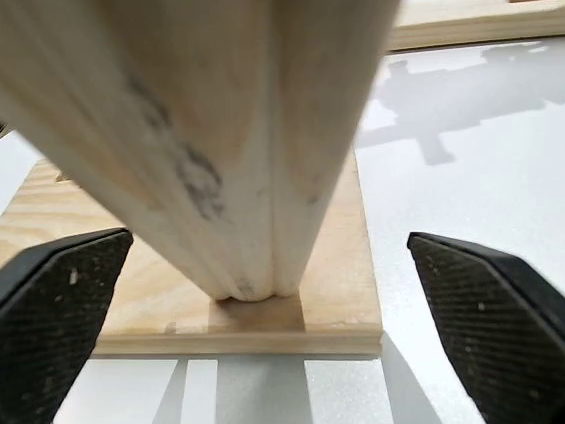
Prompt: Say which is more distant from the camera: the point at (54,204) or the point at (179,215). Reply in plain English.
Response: The point at (54,204), I'd say.

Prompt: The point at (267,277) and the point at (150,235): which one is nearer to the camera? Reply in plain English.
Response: The point at (150,235), I think.

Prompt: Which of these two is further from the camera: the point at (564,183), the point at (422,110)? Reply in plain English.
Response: The point at (422,110) is more distant.

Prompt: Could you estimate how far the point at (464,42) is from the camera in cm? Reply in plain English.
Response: About 25.7 cm from the camera.

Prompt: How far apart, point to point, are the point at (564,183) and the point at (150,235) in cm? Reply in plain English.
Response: Looks like 19.7 cm.

